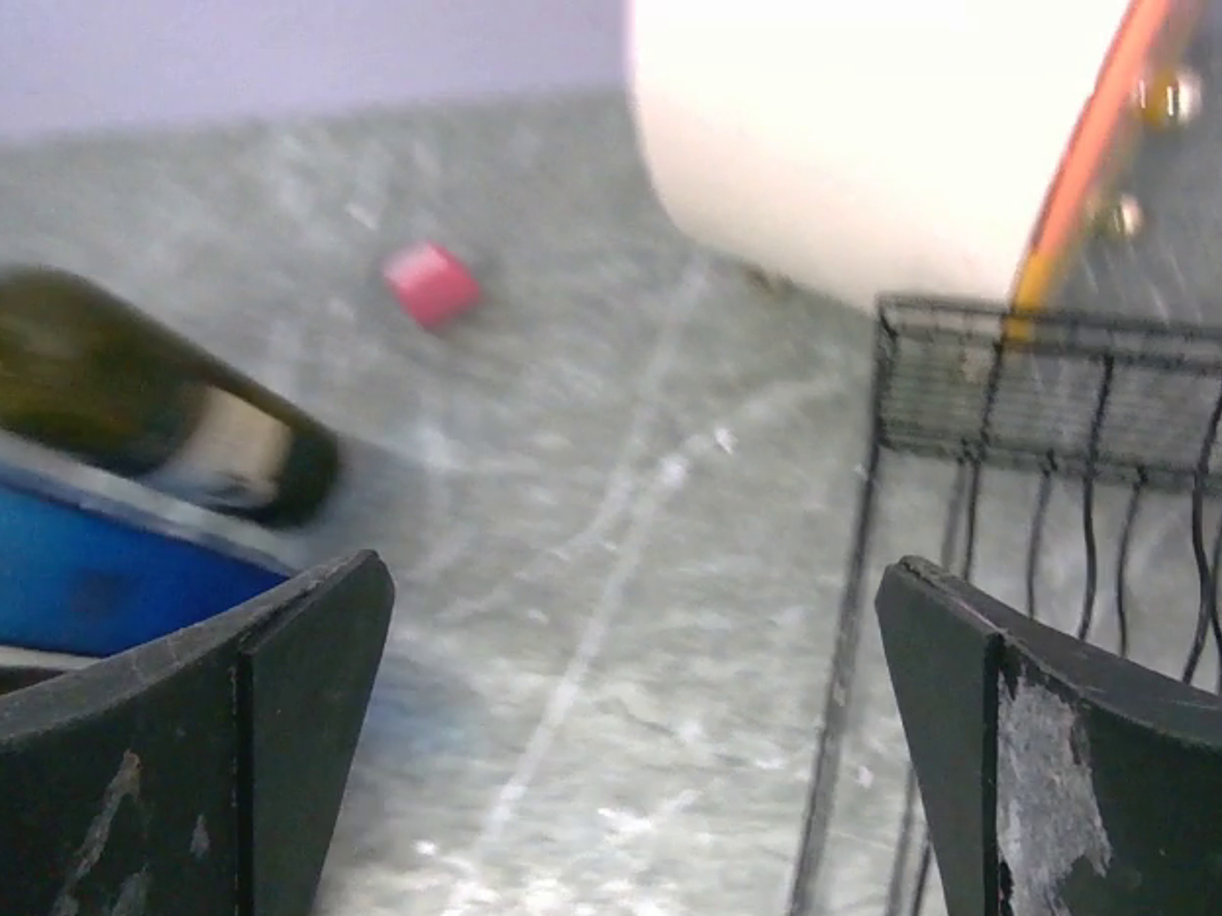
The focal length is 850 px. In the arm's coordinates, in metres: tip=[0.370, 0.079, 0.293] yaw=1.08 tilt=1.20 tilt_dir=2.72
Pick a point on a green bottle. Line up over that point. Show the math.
Green bottle: at (71, 371)
Going straight down, the gripper lands at: (766, 690)
Offset right in the picture ≈ -0.268 m
Offset up in the picture ≈ 0.119 m
Picture right, in the arm's axes = (cos(yaw), sin(yaw)) = (cos(1.08), sin(1.08)) = (0.471, 0.882)
Picture up, in the arm's axes = (-sin(yaw), cos(yaw)) = (-0.882, 0.471)
Move = offset right * picture right + offset up * picture up = -0.268 * (0.471, 0.882) + 0.119 * (-0.882, 0.471) = (-0.231, -0.180) m
Target = tip + move = (0.370, 0.079) + (-0.231, -0.180) = (0.139, -0.101) m
Length of the move = sqrt((-0.231)^2 + (-0.180)^2) = 0.293 m
Lined up before moving (within 0.02 m)? 0.293 >= 0.02, so no
